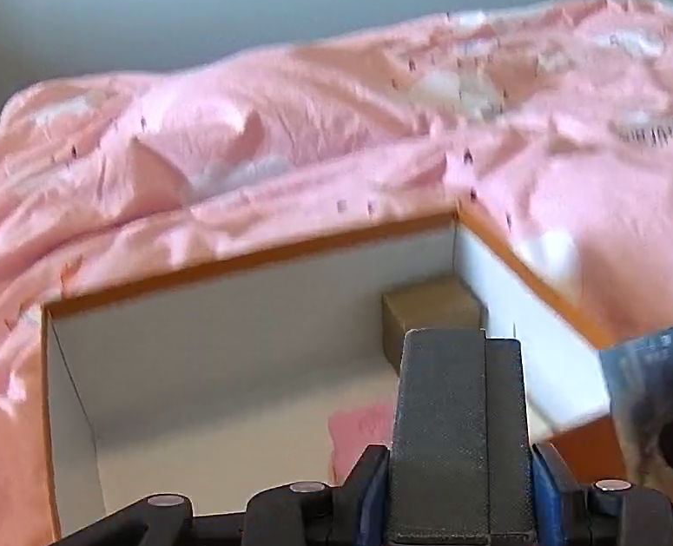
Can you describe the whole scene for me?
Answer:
An open box with orange edges and a white inside sits against rumpled pink bedding with white patches and small dark marks. A small brown box and something pink are inside it. In front is a dark grey object between the black parts of a gripper, and part of a bluish item shows at the right edge.
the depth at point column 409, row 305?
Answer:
45 centimeters
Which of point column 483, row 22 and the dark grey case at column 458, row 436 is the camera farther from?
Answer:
point column 483, row 22
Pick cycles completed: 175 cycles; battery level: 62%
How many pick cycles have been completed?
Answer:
175 cycles
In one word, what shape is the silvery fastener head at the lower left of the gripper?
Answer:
Oval
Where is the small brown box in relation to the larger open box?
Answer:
The small brown box is inside the larger open box, near its far right corner.
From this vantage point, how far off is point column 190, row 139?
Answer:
74 centimeters
